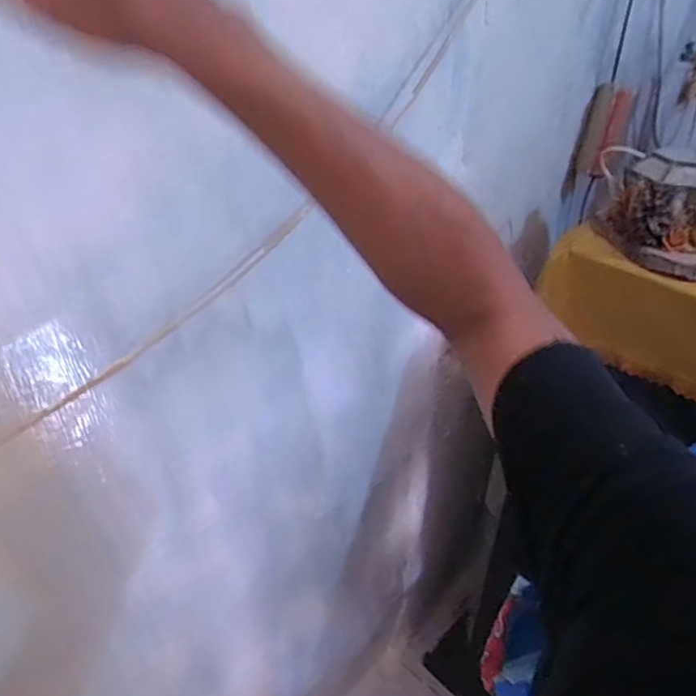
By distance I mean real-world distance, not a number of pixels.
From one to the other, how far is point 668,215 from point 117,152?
0.561 m

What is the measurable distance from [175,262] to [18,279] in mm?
126

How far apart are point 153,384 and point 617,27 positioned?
838 millimetres

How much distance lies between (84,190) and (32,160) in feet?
0.134

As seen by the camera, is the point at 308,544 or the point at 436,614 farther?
the point at 436,614

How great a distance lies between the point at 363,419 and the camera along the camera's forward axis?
83.8 centimetres

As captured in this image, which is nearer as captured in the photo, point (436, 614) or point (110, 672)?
point (110, 672)

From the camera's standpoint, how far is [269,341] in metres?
0.650

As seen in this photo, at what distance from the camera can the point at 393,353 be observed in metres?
0.829

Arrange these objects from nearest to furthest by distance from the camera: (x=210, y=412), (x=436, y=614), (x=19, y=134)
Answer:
(x=19, y=134) < (x=210, y=412) < (x=436, y=614)

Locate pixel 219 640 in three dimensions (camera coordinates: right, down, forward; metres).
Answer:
(-0.179, 0.409, 0.820)

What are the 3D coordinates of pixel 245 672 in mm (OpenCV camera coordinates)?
(-160, 510, 919)

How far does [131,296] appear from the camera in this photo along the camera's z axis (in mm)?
495

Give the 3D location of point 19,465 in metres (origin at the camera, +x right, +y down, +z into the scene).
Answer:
(-0.273, 0.098, 0.496)

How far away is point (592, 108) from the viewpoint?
938 mm

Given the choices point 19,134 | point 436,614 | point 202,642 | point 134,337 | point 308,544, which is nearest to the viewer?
point 19,134

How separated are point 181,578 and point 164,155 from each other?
0.489m

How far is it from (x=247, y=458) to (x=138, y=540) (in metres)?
0.150

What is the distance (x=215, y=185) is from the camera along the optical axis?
1.637 ft

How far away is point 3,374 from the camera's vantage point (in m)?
0.431

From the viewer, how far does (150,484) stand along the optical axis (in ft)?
1.964

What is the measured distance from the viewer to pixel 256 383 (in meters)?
0.663
